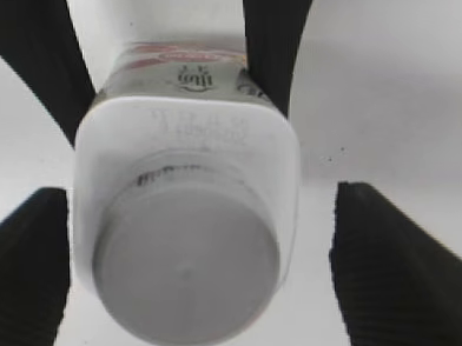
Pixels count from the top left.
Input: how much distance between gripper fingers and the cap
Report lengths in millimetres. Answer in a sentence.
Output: The distance from the fingertips to the cap is 10 millimetres.
